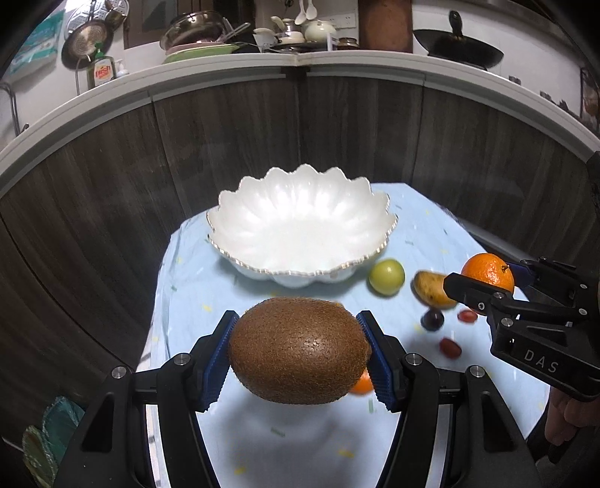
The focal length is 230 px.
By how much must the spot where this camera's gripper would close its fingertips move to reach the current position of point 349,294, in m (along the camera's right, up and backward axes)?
(0.069, -0.017, -0.163)

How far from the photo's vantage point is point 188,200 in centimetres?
49.8

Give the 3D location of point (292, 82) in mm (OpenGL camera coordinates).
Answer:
(-15, 519, -550)

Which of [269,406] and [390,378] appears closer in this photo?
[390,378]

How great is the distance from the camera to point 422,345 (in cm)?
22.8

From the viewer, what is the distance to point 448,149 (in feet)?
1.359

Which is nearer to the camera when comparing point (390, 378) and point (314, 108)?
point (390, 378)

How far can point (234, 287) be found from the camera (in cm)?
30.7

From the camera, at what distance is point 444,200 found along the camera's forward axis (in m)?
0.494

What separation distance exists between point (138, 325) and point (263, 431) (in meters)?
0.521

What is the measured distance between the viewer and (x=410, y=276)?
308 millimetres

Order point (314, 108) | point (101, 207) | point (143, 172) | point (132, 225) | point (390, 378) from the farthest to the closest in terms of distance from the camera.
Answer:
point (314, 108) > point (132, 225) > point (143, 172) > point (101, 207) > point (390, 378)

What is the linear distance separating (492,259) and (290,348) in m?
0.147

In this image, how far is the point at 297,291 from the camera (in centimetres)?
30.2

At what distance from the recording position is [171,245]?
37.4 cm

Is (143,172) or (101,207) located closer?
(101,207)

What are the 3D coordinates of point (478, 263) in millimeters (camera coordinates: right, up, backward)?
(123, -6, -121)

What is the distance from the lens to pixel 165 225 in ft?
1.554

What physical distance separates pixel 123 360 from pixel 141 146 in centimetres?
58.2

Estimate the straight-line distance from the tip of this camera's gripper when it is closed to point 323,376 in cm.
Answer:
6.0

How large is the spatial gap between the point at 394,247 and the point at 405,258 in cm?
2.8

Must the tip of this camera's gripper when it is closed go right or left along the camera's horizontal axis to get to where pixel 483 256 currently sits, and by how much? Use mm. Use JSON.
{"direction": "right", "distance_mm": 131}

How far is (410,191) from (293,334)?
51.8 centimetres

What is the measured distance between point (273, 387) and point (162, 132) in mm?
501

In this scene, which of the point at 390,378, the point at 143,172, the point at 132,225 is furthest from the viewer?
the point at 132,225

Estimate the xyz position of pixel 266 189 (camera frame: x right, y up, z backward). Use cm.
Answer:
(-5.8, 12.6, -42.3)

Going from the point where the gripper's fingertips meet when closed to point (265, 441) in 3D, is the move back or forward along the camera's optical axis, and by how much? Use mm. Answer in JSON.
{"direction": "forward", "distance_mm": 33}
